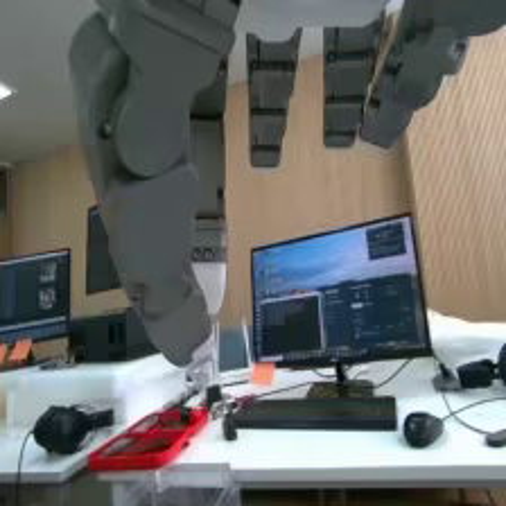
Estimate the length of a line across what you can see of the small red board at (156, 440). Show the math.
True size ≈ 27.1 cm
Opposite edges: (108, 471), (203, 410)
Apparent size = √((203 - 108)² + (471 - 410)²) = 113 px
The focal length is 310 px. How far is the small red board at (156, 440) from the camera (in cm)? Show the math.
Distance = focal length · true size / apparent size = 310 · 27.1 / 113 = 74.3 cm
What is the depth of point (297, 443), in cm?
69.7
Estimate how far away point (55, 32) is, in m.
2.335
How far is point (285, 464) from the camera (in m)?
0.618
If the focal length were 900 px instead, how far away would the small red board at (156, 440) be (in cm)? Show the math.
Distance = focal length · true size / apparent size = 900 · 27.1 / 113 = 215.8 cm
